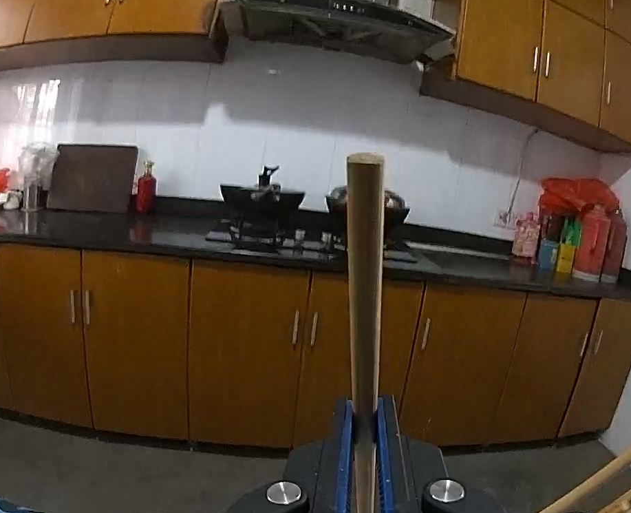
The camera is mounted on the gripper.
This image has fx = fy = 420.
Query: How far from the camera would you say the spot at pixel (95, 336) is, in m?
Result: 1.265 metres
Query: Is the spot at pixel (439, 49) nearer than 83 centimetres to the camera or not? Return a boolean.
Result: false
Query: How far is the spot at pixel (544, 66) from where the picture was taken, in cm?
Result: 145.6 centimetres
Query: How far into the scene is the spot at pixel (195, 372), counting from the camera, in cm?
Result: 132.8 centimetres
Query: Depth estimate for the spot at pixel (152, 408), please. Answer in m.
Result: 1.339 metres
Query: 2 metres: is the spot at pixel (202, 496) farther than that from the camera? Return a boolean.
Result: false
